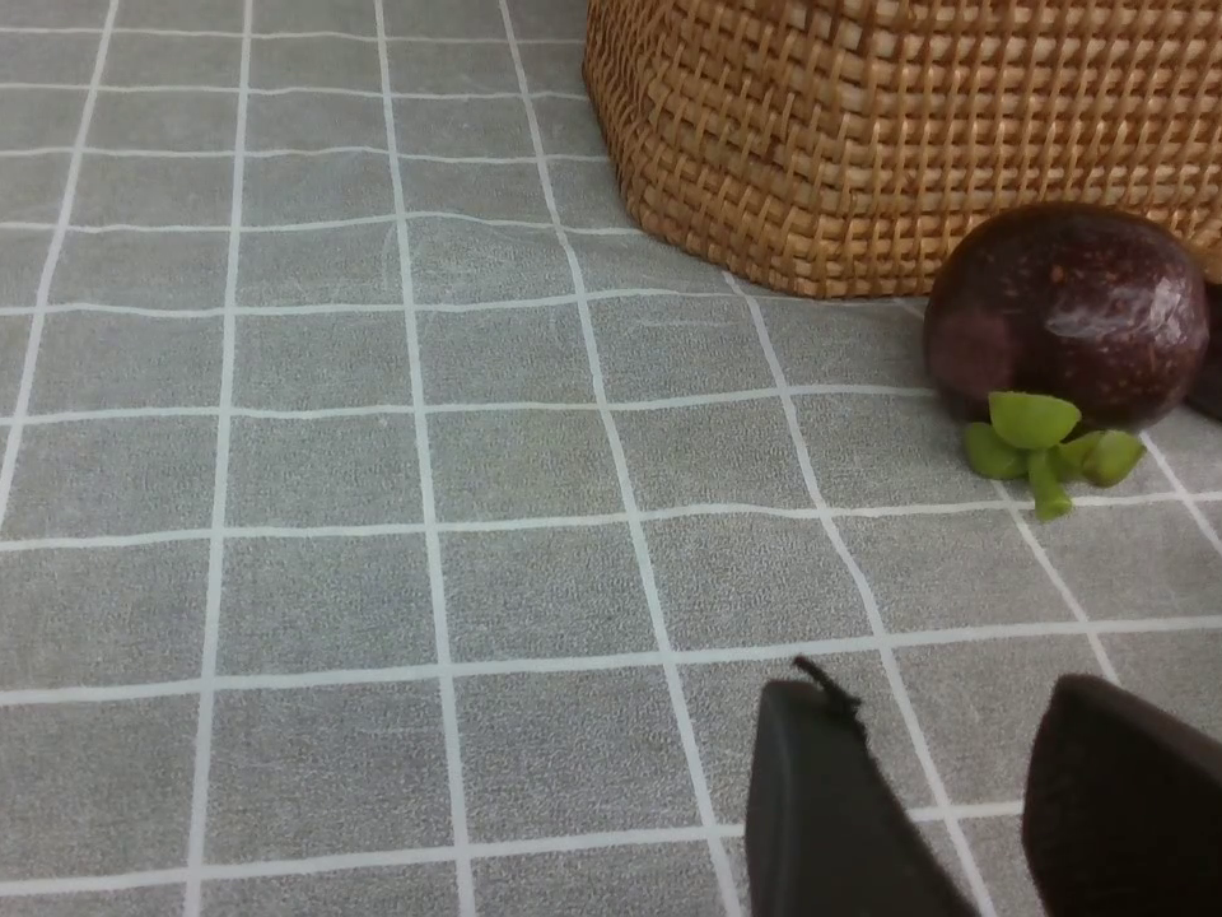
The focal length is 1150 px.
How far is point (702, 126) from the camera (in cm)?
31.4
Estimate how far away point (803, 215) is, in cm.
31.1
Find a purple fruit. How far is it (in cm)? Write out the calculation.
Pixel: (1064, 310)
Opposite edges: (1061, 397), (1074, 204)
Apparent size = √((1074 − 1061)² + (397 − 204)²) = 193 px
Real size ≈ 4.6 cm
Depth = focal length × real size ÷ apparent size = 1150 × 4.6 ÷ 193 = 27.4 cm
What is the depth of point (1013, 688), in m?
0.244
